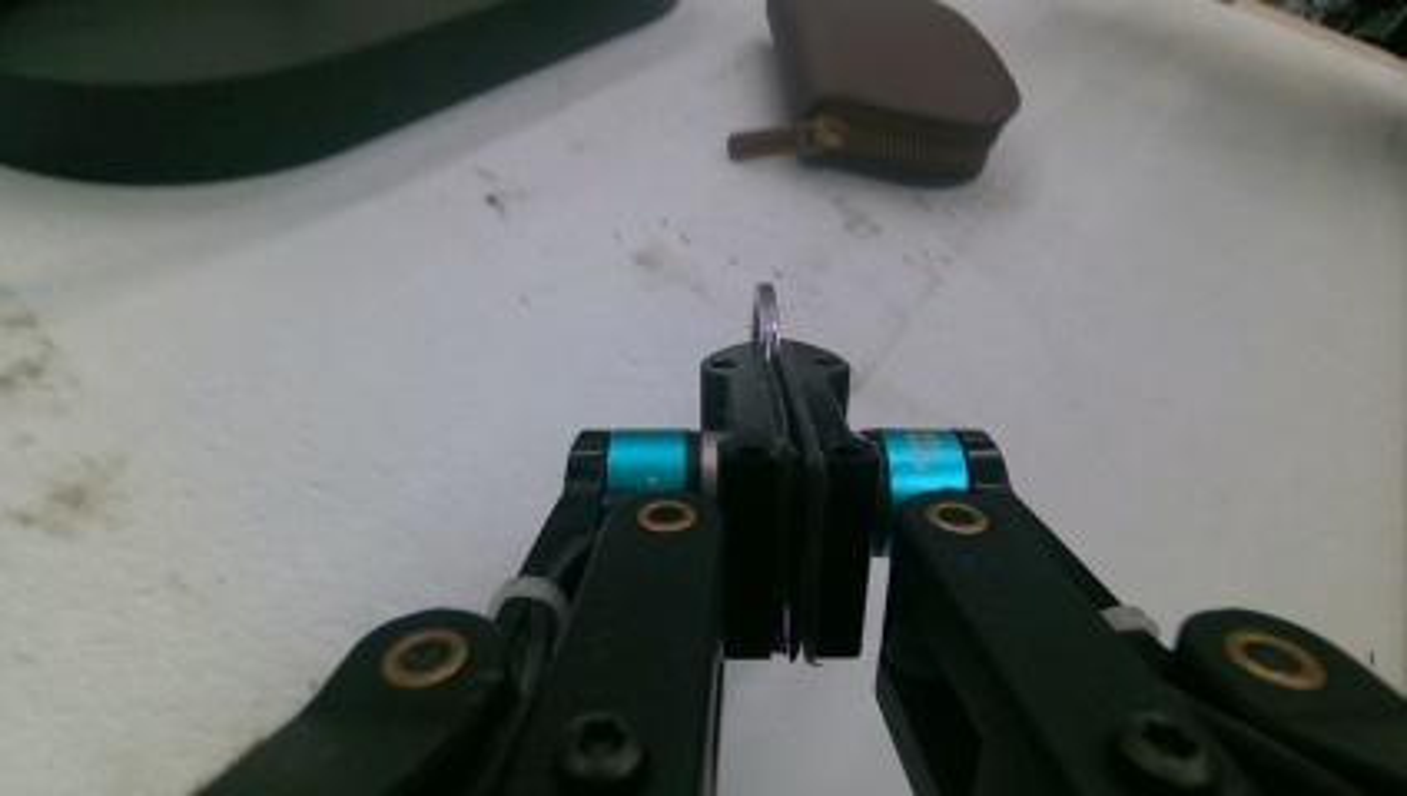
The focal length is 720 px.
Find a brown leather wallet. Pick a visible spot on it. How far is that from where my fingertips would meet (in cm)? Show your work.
Where the fingertips would meet: at (765, 446), depth: about 11.4 cm
Brown leather wallet: at (900, 94), depth: about 24.6 cm
Forward = object depth - fingertip depth = 24.6 - 11.4 = 13.2 cm
Right of the fingertips: about 5.8 cm
Down from the fingertips: about -11.2 cm
Straight-line distance = sqrt(forward^2 + right^2 + down^2) = sqrt(13.2^2 + 5.8^2 + (-11.2)^2) = 18.3 cm
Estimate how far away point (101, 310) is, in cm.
17.1
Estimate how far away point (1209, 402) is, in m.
0.217
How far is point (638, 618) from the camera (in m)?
0.060
